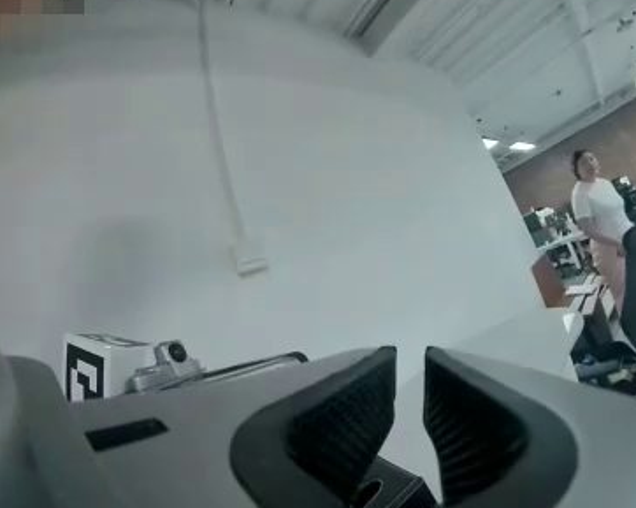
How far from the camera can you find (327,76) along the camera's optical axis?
3.843 ft

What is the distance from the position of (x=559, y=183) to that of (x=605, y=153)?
108.8 cm

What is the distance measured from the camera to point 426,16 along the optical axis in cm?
128.4

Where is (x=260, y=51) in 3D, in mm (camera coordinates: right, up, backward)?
(-313, 882, -1042)

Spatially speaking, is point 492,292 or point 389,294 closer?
point 389,294

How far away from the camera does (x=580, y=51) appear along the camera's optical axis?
1535 millimetres

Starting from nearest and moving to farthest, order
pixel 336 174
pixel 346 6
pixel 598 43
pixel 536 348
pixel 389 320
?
pixel 536 348
pixel 389 320
pixel 336 174
pixel 346 6
pixel 598 43

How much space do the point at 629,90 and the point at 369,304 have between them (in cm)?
591.7

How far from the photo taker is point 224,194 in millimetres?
817

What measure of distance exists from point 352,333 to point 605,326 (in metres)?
1.581

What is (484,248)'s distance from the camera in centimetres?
128.1

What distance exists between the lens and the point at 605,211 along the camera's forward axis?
1.155m

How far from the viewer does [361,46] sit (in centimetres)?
140.6

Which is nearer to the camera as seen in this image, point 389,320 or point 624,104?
point 389,320

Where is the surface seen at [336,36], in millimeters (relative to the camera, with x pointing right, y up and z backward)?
(25, 1301, -1324)

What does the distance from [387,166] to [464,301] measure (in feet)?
2.407

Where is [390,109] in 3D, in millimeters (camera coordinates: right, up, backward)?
(368, 805, -1311)

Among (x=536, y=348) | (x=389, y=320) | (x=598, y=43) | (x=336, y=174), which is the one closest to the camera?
(x=536, y=348)

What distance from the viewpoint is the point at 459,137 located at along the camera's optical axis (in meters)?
1.568

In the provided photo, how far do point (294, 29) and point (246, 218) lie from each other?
3.743ft

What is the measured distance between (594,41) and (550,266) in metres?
2.721

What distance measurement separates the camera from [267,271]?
0.805 m

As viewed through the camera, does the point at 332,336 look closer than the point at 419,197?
Yes
